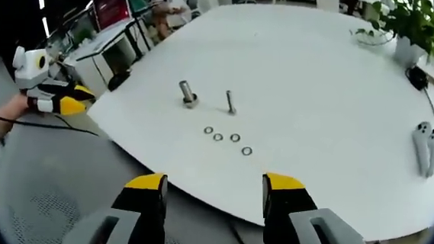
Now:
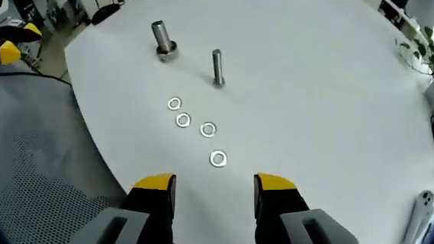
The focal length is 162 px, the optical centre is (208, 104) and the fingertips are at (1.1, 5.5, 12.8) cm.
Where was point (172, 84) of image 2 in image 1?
[201, 119]
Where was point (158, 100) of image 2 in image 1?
[195, 132]
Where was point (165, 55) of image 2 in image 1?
[191, 103]
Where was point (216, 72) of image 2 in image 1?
[230, 105]
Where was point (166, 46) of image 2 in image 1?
[190, 97]
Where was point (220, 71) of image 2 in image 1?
[232, 104]
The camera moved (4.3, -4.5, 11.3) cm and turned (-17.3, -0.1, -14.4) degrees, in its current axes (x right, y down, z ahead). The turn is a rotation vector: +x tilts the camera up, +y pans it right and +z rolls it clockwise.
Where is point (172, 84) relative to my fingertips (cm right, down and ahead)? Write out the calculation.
In image 1: (201, 119)
Lens distortion: small
Corrected for the turn = (201, 119) rotated by (17.3, 0.1, 14.4) degrees = (204, 68)
Parallax in x = 204 - 172 = 32 px
Pixels from centre = 204 - 208 = -4 px
Depth = (focal length · move right - pixels from centre · move ahead) / parallax = (162 · 4.3 - (-4) · 11.3) / 32 = (696.6 - (-45.2)) / 32 = 741.8 / 32 = 23.2 cm
Right of the camera = (x - centre x) · depth / focal length = (172 - 208) · 23.2 / 162 = -5.2 cm
Down from the camera = (y - centre y) · depth / focal length = (84 - 104) · 23.2 / 162 = -2.9 cm
Offset = (right, down, depth) - fingertips = (-5.2, -2.9, 23.2) - (1.1, 5.5, 12.8) = (-6.3, -8.4, 10.4) cm
Is that point where the fingertips would close? no
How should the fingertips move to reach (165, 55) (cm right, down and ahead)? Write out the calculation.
In image 1: (191, 103)
Lens distortion: small
Corrected for the turn = (191, 103) rotated by (17.3, 0.1, 14.4) degrees = (198, 48)
Parallax in x = 198 - 165 = 33 px
Pixels from centre = 198 - 208 = -10 px
Depth = (focal length · move right - pixels from centre · move ahead) / parallax = (162 · 4.3 - (-10) · 11.3) / 33 = (696.6 - (-113)) / 33 = 809.6 / 33 = 24.5 cm
Right of the camera ≈ -6.8 cm
Down from the camera ≈ -7.9 cm
Offset = (right, down, depth) - fingertips = (-6.8, -7.9, 24.5) - (1.1, 5.5, 12.8) = (-7.9, -13.4, 11.7) cm
Is that point where the fingertips would close? no
